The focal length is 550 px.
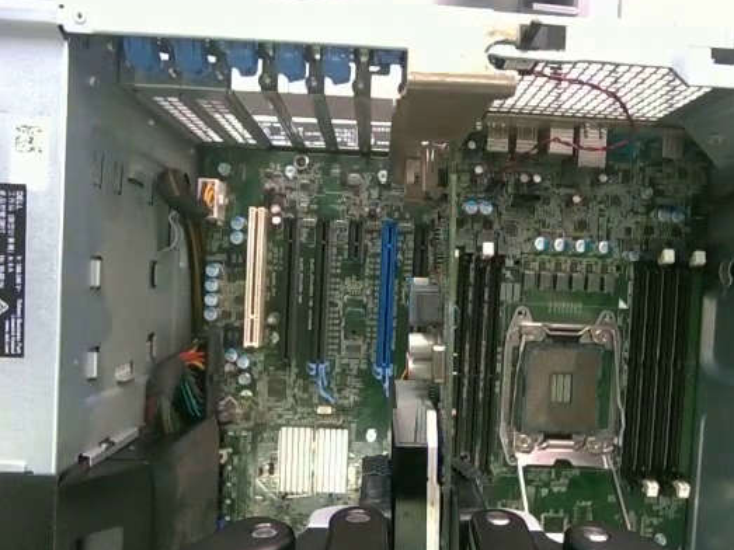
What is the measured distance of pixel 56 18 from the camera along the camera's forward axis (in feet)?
0.68

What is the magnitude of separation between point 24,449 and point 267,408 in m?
0.16

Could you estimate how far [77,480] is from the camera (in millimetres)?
213

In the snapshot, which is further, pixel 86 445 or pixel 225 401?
pixel 225 401

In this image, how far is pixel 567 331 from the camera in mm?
348

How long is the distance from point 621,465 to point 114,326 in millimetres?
311

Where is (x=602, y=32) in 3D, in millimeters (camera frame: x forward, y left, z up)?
(203, -87, 89)

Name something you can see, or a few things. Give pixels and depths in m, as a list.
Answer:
- bare processor socket (562, 379): 0.347 m
- gpu (413, 500): 0.124 m

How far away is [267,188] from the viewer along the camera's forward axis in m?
0.35

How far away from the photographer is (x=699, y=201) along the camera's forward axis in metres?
0.35

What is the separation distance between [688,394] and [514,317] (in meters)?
0.13

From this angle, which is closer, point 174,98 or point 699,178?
point 174,98

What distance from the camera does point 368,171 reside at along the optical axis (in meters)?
0.35

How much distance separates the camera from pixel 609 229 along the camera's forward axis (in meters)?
0.35

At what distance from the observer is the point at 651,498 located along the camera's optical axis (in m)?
0.34

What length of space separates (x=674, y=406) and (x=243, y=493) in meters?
0.28

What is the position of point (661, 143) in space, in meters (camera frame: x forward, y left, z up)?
(0.337, -0.183, 0.082)

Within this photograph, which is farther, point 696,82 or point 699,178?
point 699,178
